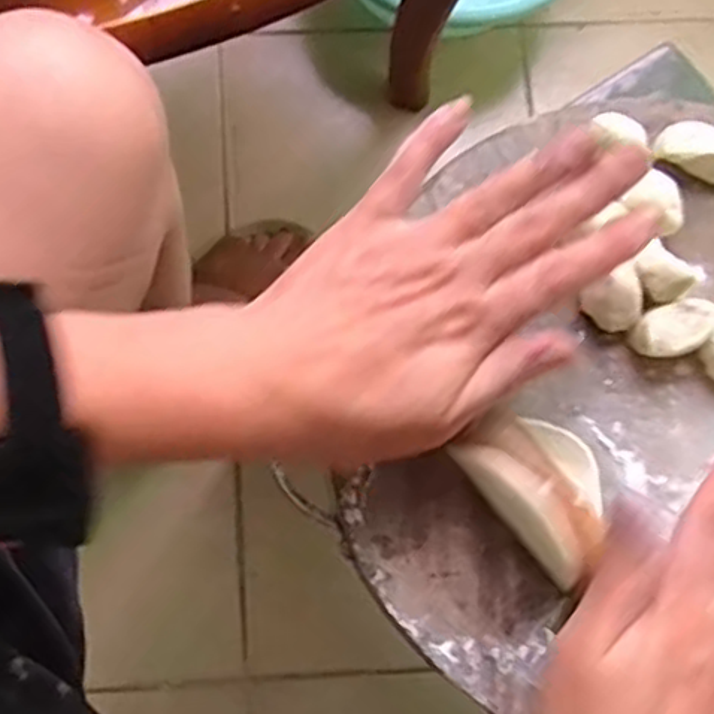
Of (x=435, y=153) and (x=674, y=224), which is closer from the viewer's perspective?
(x=435, y=153)

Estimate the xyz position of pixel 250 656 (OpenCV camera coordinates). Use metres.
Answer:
(-0.091, 0.252, 0.775)

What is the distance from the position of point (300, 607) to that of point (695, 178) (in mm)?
516

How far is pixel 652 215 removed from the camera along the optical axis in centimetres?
34.7

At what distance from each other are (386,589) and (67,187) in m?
0.198

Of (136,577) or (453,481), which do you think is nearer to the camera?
(453,481)

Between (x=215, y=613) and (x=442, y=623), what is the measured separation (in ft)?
1.494

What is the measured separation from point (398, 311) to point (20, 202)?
14.5 cm

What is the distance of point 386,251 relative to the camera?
34.1cm

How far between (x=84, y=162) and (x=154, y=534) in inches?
19.71

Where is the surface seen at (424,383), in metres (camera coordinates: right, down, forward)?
(0.024, 0.009, 0.328)

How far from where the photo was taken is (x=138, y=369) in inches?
11.11

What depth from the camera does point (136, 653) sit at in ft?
2.479

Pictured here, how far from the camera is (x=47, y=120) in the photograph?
0.327 metres

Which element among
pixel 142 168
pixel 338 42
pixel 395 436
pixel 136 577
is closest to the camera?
pixel 395 436

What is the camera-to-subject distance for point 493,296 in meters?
0.340

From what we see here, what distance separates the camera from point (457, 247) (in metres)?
0.344

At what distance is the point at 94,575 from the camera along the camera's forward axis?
0.757 m

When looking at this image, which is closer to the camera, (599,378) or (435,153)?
(435,153)

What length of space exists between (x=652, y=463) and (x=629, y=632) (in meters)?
0.087

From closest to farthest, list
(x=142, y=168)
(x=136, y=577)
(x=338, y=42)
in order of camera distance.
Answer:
1. (x=142, y=168)
2. (x=136, y=577)
3. (x=338, y=42)

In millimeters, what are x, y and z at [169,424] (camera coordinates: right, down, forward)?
(-59, 21, 286)

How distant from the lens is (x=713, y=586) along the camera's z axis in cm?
33.7
